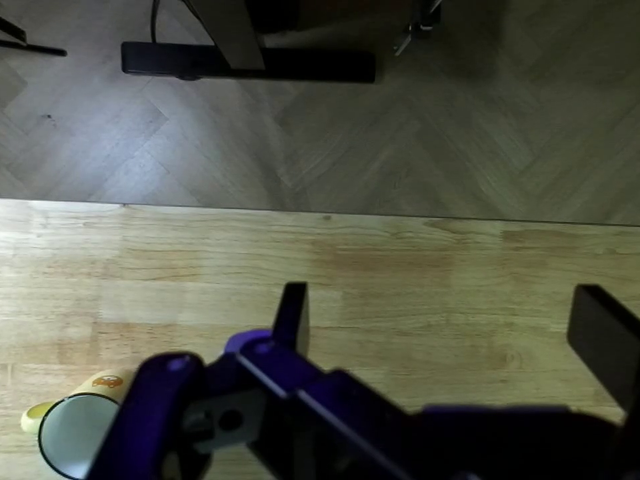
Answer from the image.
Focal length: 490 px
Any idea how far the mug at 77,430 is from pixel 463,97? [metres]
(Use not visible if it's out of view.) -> approx. 1.21 metres
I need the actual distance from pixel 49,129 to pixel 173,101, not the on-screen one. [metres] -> approx. 0.33 metres
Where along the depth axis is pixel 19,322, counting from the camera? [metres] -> approx. 0.58 metres
